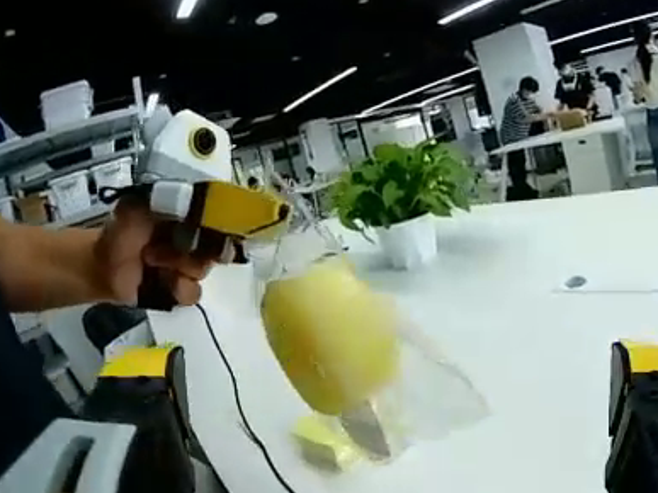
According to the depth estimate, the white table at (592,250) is 22.9 inches from the camera.
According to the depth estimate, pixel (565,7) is 146.2 inches from the camera.
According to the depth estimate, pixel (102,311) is 52.9 inches from the camera.
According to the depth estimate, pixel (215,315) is 40.9 inches from the camera.
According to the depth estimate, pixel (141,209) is 9.6 inches from the camera.
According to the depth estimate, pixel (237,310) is 40.2 inches from the camera.
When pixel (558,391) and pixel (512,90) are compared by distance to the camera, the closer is pixel (558,391).
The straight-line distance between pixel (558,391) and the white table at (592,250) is 16.0 inches.
